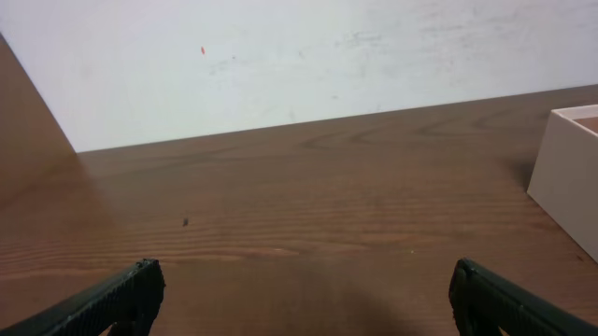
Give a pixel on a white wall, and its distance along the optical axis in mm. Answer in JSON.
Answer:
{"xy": [308, 56], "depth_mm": 546}

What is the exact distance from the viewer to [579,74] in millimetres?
561

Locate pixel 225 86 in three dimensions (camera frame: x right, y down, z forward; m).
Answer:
(-0.145, -0.156, 0.575)

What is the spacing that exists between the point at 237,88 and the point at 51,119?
39.1 cm

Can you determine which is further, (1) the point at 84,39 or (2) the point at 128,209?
(1) the point at 84,39

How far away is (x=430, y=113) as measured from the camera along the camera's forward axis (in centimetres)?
57.2

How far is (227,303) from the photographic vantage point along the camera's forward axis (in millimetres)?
284

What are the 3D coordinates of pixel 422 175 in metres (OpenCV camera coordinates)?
(0.164, 0.009, 0.411)

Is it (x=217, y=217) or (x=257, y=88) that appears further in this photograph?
(x=257, y=88)

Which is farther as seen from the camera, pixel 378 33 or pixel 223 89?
pixel 223 89

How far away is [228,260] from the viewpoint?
330mm

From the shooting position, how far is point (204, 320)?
272 mm

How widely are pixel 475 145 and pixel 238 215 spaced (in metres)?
0.361

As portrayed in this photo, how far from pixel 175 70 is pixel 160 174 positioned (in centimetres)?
19.5

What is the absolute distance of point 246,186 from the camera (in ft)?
1.477

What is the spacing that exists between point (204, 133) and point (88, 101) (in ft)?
0.754

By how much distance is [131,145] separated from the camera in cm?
64.9

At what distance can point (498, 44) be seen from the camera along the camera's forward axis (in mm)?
533
